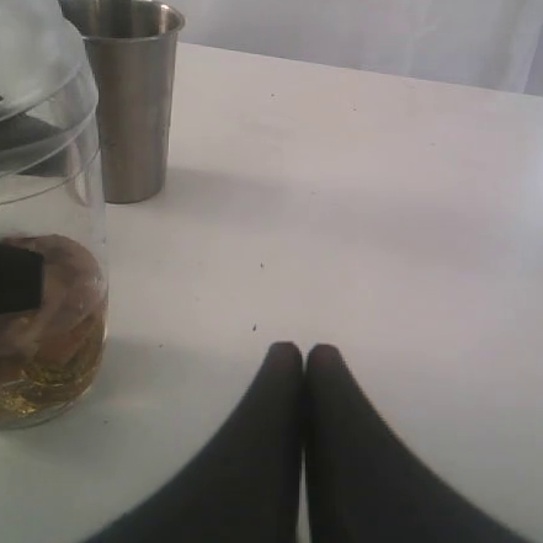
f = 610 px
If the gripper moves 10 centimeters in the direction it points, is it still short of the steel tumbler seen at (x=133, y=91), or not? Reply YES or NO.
YES
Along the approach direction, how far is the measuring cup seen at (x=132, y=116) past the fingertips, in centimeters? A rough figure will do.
30
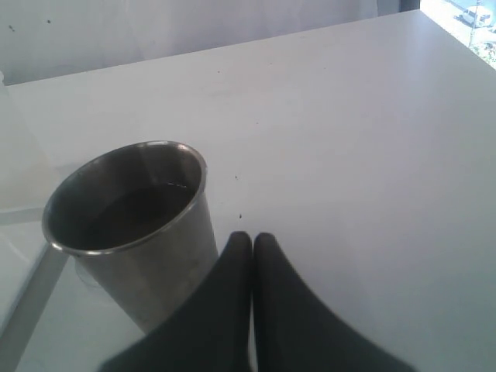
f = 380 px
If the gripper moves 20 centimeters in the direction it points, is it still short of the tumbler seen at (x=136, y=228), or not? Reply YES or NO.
NO
